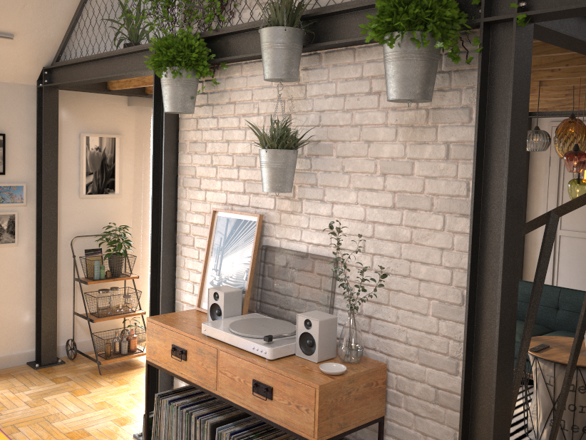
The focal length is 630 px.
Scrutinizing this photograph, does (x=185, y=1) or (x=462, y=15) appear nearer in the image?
(x=462, y=15)

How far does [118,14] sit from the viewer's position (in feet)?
16.2

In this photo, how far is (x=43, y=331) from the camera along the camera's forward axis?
5.28m

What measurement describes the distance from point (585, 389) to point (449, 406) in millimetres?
1893

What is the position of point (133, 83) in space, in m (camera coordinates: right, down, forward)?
(-1.33, -1.14, 5.19)

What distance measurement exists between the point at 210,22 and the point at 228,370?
191 cm

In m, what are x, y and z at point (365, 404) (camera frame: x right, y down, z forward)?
(0.30, 0.77, 2.69)

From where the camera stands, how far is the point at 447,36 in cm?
234

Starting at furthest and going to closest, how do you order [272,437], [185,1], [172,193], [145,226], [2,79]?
[145,226], [2,79], [172,193], [185,1], [272,437]

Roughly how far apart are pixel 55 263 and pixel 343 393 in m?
3.51

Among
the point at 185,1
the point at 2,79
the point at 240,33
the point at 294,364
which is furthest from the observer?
the point at 2,79

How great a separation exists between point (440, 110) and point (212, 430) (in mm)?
1799

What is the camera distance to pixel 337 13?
2836 mm

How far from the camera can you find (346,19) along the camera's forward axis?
282 cm

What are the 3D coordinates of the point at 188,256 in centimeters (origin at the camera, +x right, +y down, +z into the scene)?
(-64, 22, 385)

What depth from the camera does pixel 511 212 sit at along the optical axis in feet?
7.56

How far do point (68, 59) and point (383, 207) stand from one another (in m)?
3.48

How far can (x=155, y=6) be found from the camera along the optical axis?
3797 mm

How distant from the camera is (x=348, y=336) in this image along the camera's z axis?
2721mm

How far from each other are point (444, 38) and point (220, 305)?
1.68 meters

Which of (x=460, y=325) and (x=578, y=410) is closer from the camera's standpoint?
(x=460, y=325)

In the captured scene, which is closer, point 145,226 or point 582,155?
point 582,155

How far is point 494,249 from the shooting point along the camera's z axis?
7.78 feet
